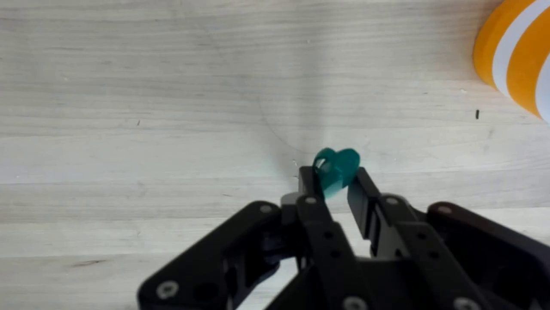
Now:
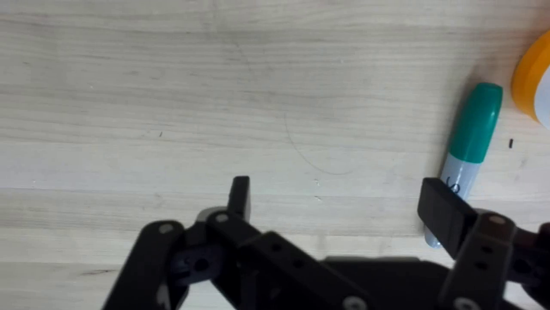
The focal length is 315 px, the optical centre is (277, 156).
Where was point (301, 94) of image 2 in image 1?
[272, 75]
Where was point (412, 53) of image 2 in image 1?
[376, 30]
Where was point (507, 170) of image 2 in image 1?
[475, 141]
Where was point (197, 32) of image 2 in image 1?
[165, 19]
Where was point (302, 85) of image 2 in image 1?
[272, 67]
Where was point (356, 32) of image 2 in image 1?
[320, 12]
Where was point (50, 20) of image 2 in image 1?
[20, 14]
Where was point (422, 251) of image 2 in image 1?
hidden
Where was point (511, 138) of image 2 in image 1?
[477, 109]
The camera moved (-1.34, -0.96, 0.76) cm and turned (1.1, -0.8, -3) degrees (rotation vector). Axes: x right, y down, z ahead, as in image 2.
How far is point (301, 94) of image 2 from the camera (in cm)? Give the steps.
Same point in image 1: (272, 75)
Lens distortion: small
Corrected for the turn = (272, 75) rotated by (-1.1, 0.8, 3) degrees = (280, 81)
Disparity in x = 280 - 301 = -21 px
Pixels from centre = 280 - 277 = 3 px
Depth = (focal length * move right - pixels from centre * move ahead) / disparity = (315 * (-1.34) - 3 * 0.76) / (-21) = (-422.1 - 2.28) / (-21) = -424.38 / (-21) = 20.2 cm
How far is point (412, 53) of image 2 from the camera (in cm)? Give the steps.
Same point in image 1: (376, 30)
Lens distortion: small
Corrected for the turn = (376, 30) rotated by (-1.1, 0.8, 3) degrees = (386, 42)
Disparity in x = 386 - 412 = -26 px
Pixels from centre = 386 - 277 = 109 px
Depth = (focal length * move right - pixels from centre * move ahead) / disparity = (315 * (-1.34) - 109 * 0.76) / (-26) = (-422.1 - 82.84) / (-26) = -504.94 / (-26) = 19.4 cm
